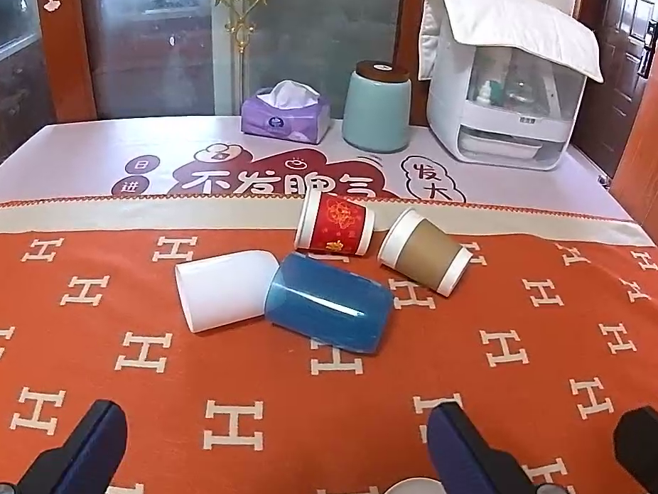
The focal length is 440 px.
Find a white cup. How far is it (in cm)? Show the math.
Pixel: (224, 288)
Edge pixels: (180, 299), (272, 281)
Size in the image = sqrt((272 - 180)^2 + (299 - 281)^2) = 94 px
Real size ≈ 8.2 cm
Depth = focal length * real size / size in the image = 440 * 8.2 / 94 = 38.4 cm
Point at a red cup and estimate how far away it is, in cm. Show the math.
Pixel: (335, 224)
Edge pixels: (300, 218), (371, 235)
Size in the image = sqrt((371 - 300)^2 + (235 - 218)^2) = 73 px
Real size ≈ 7.7 cm
Depth = focal length * real size / size in the image = 440 * 7.7 / 73 = 46.4 cm
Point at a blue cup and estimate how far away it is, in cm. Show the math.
Pixel: (331, 305)
Edge pixels: (272, 283), (384, 326)
Size in the image = sqrt((384 - 272)^2 + (326 - 283)^2) = 120 px
Real size ≈ 10.2 cm
Depth = focal length * real size / size in the image = 440 * 10.2 / 120 = 37.4 cm
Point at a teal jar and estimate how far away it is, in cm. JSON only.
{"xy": [379, 99], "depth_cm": 62.8}
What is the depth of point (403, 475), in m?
0.302
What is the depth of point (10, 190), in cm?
58.8
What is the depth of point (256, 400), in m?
0.352
